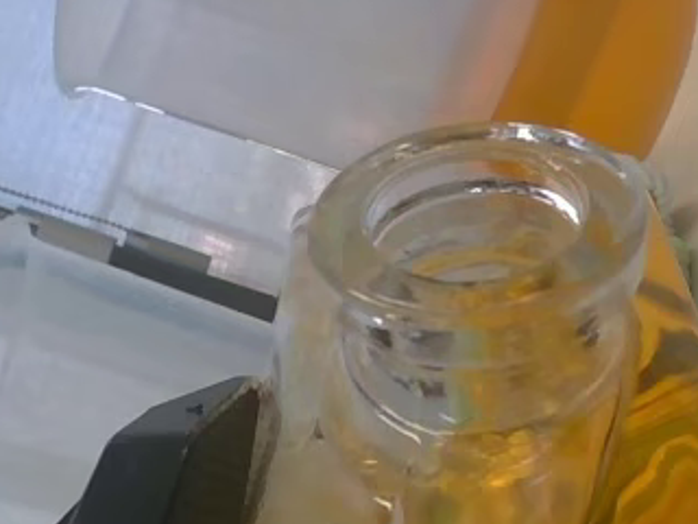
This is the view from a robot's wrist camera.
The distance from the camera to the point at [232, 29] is 14 inches.
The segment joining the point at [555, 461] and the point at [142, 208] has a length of 28 inches.
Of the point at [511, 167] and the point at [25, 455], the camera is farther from the point at [25, 455].
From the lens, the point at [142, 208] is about 30 inches away.
